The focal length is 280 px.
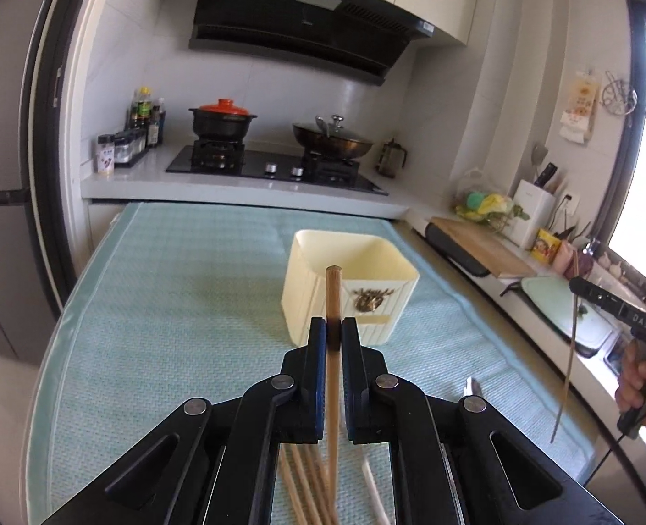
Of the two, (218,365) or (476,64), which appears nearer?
(218,365)

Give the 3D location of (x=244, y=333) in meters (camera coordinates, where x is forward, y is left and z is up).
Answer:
(0.381, 0.111, -0.100)

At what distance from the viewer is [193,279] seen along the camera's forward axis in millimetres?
450

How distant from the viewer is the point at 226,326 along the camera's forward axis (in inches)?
15.03

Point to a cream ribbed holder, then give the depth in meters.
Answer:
(349,288), 0.334 meters

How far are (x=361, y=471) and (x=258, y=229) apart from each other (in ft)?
1.797

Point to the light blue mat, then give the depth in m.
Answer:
(173, 298), 0.397 m

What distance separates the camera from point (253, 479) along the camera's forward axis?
0.130 feet

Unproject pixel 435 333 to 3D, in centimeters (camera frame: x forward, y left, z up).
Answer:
(47.9, -20.5, -13.1)

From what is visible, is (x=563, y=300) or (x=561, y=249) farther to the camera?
(x=561, y=249)

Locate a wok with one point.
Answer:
(333,140)

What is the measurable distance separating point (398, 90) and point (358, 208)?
0.852m

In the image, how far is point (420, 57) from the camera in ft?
3.587

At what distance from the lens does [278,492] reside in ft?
0.673

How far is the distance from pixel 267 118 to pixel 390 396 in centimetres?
130.3

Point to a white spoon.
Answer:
(377, 503)

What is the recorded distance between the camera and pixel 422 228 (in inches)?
33.55

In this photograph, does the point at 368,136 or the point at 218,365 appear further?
the point at 368,136

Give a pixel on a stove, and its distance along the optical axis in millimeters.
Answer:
[268, 166], 844 millimeters

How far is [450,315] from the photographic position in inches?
21.11

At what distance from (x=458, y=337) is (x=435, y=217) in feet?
1.523

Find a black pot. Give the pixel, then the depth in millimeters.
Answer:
[223,122], 801 millimeters

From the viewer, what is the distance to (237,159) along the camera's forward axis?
88.9cm
